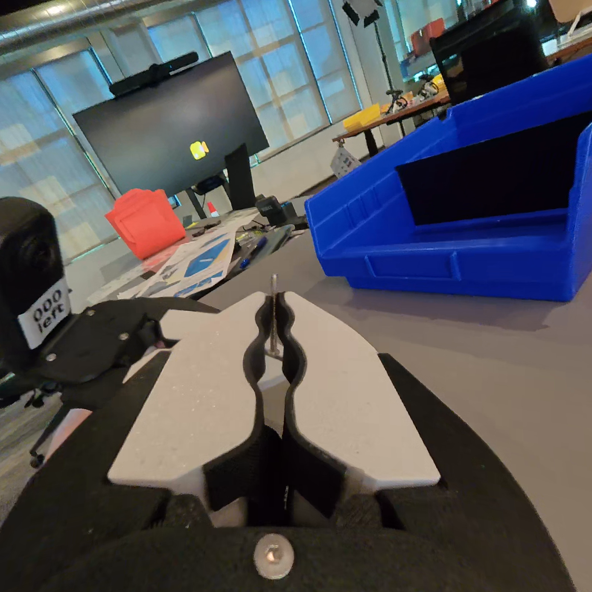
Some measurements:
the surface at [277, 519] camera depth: 0.17 m
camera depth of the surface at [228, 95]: 3.67 m
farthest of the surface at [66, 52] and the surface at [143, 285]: The surface at [66, 52]
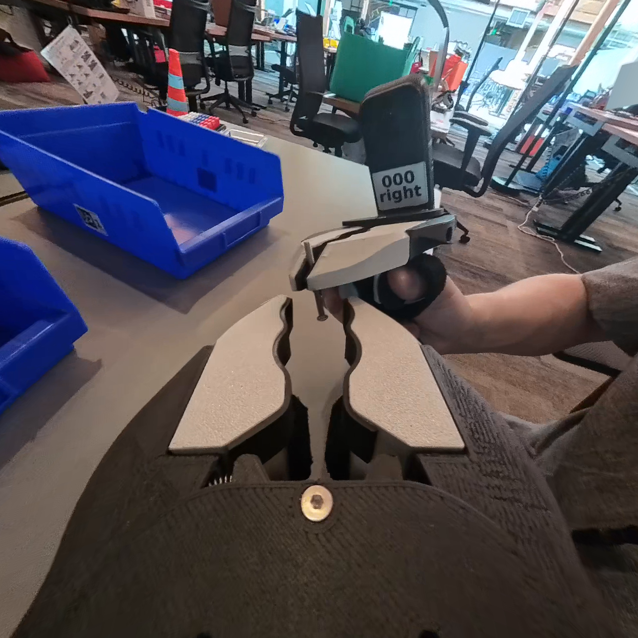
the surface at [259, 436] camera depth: 0.07 m
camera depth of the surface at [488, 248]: 2.12 m
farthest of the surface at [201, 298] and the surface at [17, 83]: The surface at [17, 83]
